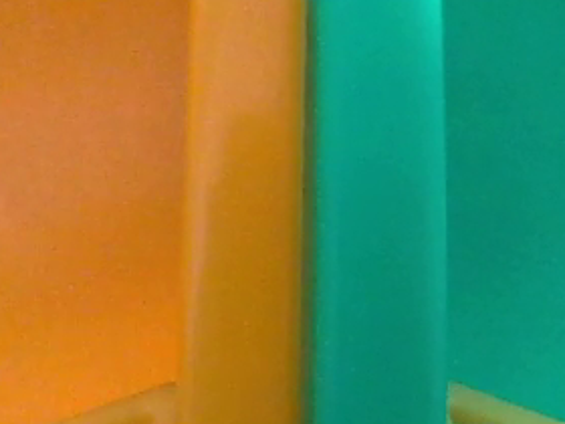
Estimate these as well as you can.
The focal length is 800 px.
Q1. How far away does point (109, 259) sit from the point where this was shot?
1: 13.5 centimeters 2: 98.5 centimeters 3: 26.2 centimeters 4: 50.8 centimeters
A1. 1

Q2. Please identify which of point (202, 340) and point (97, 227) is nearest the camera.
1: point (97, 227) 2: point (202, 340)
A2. 2

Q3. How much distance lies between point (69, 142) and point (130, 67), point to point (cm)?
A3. 1.7 centimeters

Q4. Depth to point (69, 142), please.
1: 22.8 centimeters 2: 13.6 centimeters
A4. 2

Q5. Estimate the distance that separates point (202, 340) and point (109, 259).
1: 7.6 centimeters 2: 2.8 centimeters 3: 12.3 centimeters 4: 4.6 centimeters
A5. 1

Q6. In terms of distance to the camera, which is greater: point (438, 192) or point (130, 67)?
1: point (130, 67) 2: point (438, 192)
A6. 1

